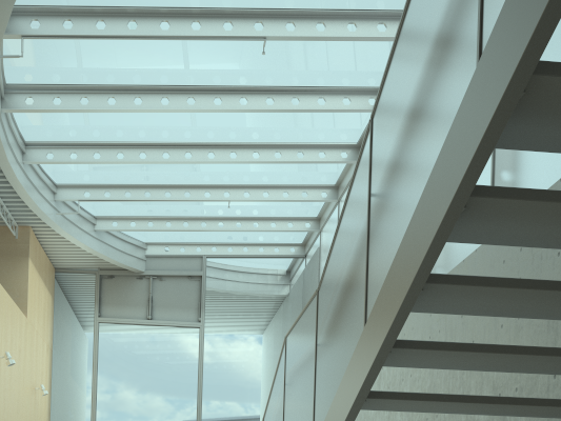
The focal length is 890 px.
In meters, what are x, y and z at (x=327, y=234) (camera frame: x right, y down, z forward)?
(0.78, 0.40, 15.46)

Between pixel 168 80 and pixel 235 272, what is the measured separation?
7188mm

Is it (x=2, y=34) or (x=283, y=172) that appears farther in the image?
(x=283, y=172)

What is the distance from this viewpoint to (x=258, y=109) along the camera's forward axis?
11179 mm

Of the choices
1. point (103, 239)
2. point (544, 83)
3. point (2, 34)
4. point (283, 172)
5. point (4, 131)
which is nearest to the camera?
point (544, 83)

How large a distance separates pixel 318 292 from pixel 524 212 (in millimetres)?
2576

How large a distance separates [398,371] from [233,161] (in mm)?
4284

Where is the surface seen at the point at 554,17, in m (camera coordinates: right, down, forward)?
(0.65, -0.43, 2.41)

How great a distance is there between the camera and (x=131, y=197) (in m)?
14.3

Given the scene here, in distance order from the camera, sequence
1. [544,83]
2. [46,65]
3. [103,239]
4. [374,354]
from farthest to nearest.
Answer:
[103,239], [46,65], [374,354], [544,83]

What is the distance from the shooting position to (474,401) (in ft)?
14.2

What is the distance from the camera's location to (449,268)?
838 centimetres

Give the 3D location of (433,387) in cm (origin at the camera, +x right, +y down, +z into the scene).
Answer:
(143, 159, 832)

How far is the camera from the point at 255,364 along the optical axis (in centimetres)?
1711

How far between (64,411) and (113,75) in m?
7.88

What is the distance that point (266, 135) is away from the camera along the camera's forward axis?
12575 millimetres

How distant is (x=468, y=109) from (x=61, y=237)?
42.5ft

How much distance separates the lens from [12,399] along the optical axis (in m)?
12.5

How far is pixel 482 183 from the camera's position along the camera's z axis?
7776mm

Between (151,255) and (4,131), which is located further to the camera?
(151,255)

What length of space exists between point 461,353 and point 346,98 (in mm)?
7702

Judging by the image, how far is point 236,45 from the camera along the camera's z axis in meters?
10.2

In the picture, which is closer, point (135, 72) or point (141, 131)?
point (135, 72)
